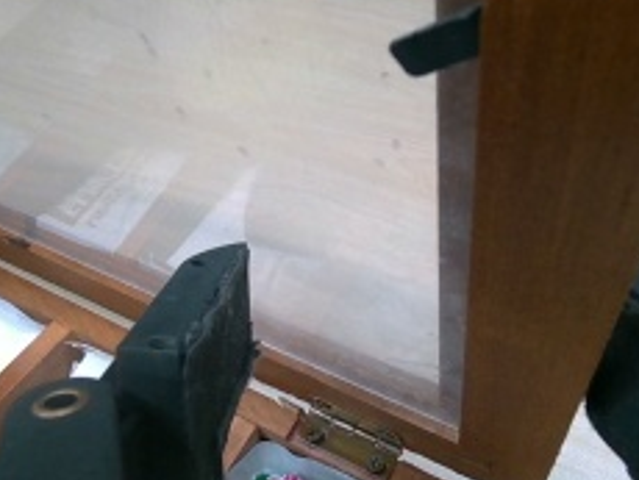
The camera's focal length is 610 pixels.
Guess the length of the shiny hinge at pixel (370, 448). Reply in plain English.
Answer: In real life, the shiny hinge at pixel (370, 448) is about 2.5 cm long.
